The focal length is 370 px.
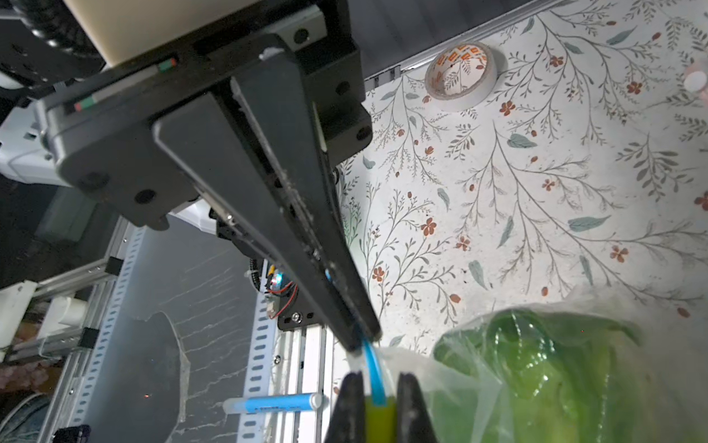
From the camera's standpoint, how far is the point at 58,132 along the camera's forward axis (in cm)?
10.8

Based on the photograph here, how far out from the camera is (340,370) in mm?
424

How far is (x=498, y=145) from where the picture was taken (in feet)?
1.351

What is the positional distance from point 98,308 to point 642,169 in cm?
88.6

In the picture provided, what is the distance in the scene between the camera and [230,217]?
113 mm

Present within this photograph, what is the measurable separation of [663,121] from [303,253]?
1.270 feet

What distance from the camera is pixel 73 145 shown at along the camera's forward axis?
10.6 cm

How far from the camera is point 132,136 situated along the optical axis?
4.28 inches

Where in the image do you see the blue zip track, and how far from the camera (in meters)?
(375, 375), 0.094 meters

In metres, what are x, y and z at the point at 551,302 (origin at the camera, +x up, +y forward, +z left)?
(-0.066, 0.327, -0.177)

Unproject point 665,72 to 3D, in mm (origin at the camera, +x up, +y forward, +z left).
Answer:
(137, 334, -308)

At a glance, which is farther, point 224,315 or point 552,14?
point 224,315

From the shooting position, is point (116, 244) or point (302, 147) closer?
point (302, 147)

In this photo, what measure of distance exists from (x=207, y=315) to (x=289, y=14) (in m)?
0.531

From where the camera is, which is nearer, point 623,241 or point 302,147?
point 302,147

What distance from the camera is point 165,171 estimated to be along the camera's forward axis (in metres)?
0.123

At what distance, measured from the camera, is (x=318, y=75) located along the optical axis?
133mm

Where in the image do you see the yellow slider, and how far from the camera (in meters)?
(378, 425), 0.080 meters

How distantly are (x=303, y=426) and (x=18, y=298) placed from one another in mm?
802
